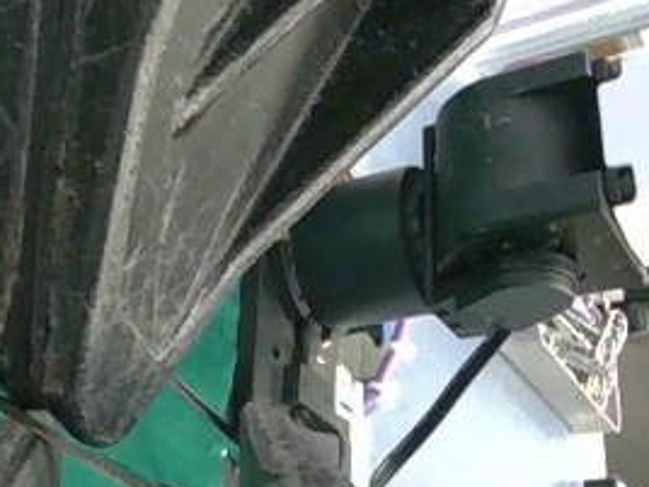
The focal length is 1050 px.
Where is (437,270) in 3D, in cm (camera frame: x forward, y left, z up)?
(41.3, -4.1, -1.1)

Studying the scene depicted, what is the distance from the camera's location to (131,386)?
11.4cm

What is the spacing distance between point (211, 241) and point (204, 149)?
0.012m

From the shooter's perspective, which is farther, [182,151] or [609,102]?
[609,102]

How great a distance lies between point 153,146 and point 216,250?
21 mm

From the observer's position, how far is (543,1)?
2.617ft

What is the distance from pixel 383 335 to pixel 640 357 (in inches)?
52.70

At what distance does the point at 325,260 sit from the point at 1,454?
32.5 cm

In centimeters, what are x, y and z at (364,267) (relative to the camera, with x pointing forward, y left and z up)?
(42.9, -1.4, -1.0)

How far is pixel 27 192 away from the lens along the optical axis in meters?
0.106

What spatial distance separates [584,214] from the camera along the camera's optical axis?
0.371m

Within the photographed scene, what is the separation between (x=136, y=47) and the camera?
100 millimetres

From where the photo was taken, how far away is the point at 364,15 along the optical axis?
142 millimetres

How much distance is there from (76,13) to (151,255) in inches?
1.04

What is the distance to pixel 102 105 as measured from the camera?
101mm

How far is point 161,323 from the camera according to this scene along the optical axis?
11.5 centimetres

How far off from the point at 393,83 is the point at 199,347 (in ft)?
0.872

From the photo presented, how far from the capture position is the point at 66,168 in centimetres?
10.4

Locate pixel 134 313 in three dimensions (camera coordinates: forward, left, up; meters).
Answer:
(0.110, 0.021, -0.008)

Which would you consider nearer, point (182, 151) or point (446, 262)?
point (182, 151)
